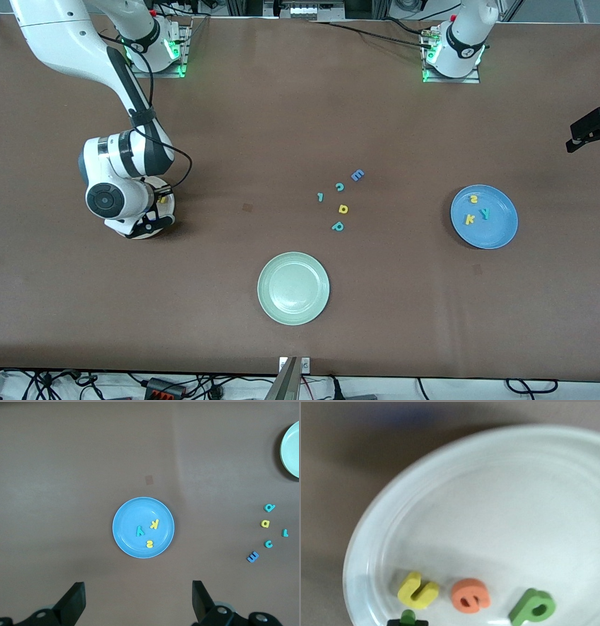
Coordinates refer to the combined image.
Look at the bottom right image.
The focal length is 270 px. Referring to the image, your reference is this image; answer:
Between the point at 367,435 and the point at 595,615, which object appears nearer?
the point at 367,435

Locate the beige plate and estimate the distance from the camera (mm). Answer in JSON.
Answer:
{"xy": [596, 508], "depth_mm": 168}

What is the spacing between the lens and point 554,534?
175 millimetres

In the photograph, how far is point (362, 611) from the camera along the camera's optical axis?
0.556 feet

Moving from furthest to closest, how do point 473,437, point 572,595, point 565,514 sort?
point 572,595 > point 565,514 > point 473,437

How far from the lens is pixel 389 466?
0.501ft

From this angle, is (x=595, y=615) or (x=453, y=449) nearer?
(x=453, y=449)

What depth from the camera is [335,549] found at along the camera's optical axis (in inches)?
6.77

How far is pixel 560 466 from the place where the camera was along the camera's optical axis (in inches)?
6.02

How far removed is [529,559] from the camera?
182mm

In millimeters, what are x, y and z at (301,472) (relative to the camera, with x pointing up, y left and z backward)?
(24, 85, -150)

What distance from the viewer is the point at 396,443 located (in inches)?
5.84

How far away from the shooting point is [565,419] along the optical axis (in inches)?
5.97

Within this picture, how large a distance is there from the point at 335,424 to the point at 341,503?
0.146ft

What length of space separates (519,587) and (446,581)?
0.170 feet

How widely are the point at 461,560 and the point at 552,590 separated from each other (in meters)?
0.070

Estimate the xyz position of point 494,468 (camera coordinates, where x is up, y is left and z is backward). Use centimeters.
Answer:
(2.4, -2.3, -15.2)

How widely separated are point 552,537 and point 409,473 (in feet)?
0.333
